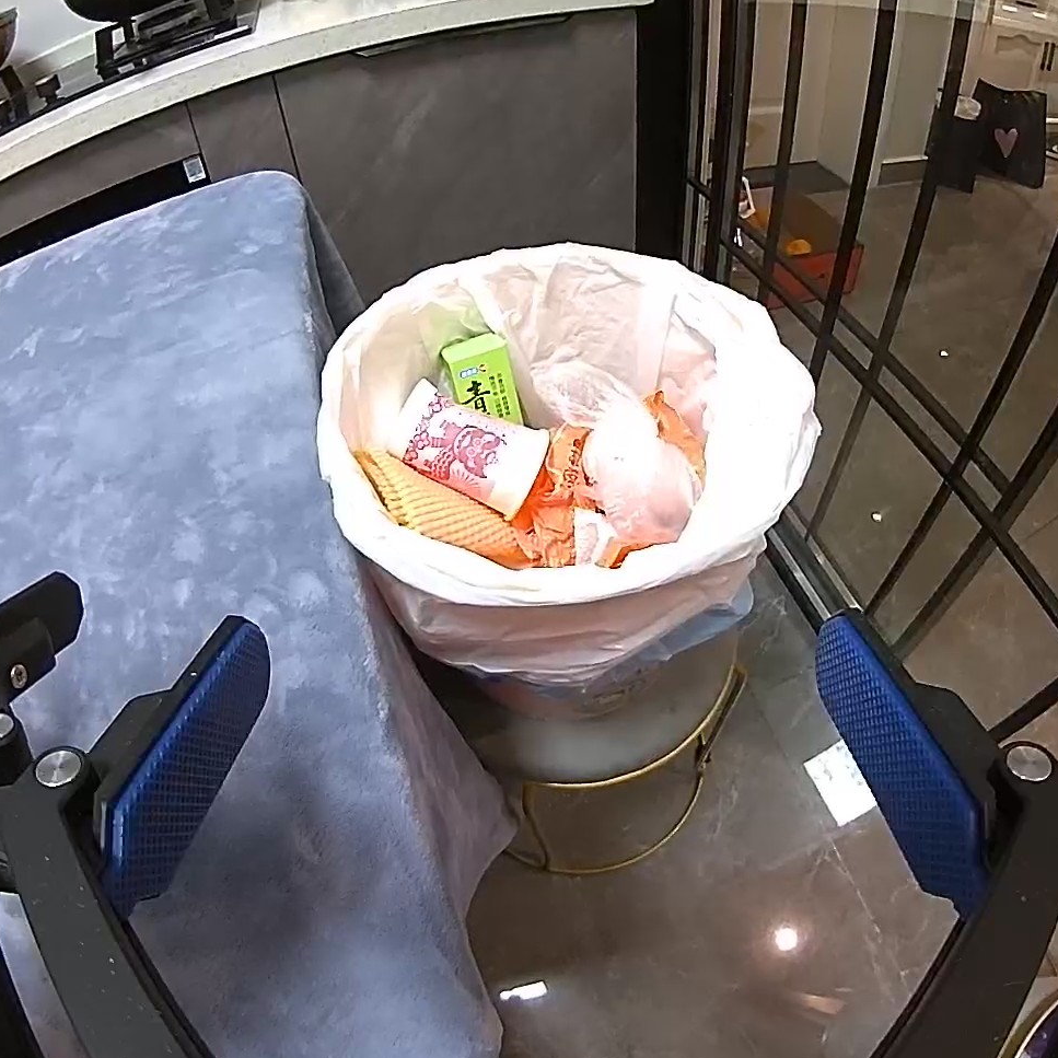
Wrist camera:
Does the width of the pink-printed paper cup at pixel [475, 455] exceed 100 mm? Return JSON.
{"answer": false}
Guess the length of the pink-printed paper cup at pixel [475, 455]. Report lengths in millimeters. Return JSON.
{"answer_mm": 86}
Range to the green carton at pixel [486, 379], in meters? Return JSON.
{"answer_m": 0.435}
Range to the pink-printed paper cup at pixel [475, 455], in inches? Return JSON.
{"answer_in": 15.0}
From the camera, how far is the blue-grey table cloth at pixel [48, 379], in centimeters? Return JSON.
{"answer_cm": 37.2}
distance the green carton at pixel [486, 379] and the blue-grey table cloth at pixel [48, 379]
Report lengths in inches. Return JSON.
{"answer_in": 12.1}
